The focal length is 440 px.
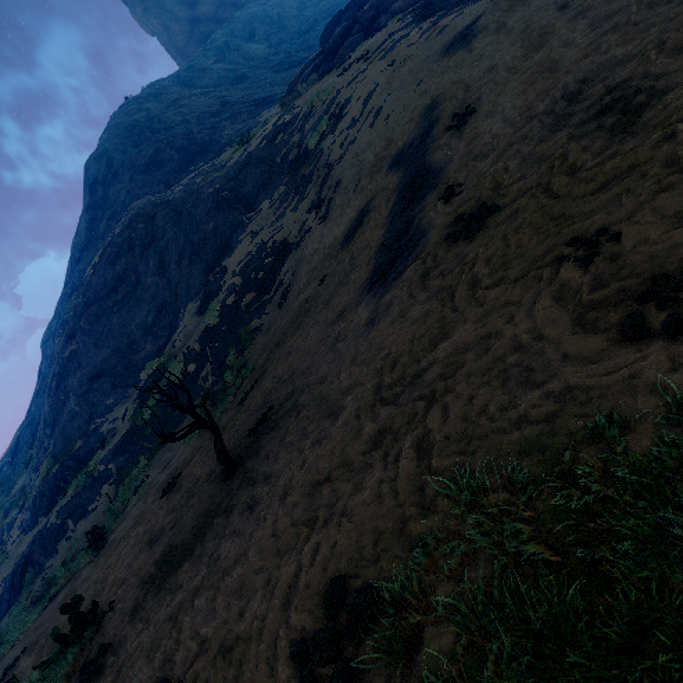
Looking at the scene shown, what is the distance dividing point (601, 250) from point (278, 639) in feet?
10.9

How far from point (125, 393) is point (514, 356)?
75.1ft

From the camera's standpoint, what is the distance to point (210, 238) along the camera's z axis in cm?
2123

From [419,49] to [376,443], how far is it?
14015 mm

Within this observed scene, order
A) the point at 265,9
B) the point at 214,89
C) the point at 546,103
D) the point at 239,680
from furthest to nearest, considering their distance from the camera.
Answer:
the point at 265,9, the point at 214,89, the point at 546,103, the point at 239,680

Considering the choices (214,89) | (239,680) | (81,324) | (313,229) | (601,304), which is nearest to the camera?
(601,304)

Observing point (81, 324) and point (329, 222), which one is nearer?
point (329, 222)

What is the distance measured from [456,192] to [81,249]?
39939 millimetres

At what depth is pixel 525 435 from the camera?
2.46 m

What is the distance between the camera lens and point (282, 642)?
9.40ft

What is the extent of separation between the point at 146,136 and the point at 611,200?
138 feet

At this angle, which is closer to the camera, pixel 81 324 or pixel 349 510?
pixel 349 510

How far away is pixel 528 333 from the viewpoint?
3.10 m

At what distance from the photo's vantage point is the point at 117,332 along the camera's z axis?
80.5ft

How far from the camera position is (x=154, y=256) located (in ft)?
80.0

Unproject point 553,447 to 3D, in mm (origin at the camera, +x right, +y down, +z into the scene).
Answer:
(1018, 512, 2253)

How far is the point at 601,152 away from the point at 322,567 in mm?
4250

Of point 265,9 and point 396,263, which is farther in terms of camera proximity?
point 265,9

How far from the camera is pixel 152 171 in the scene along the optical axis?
3486 centimetres

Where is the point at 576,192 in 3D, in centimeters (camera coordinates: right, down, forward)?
(204, -131, 400)

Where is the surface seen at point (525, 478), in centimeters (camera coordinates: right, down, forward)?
(86, 64, 218)

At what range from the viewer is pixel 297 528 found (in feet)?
12.2

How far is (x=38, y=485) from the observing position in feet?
71.1
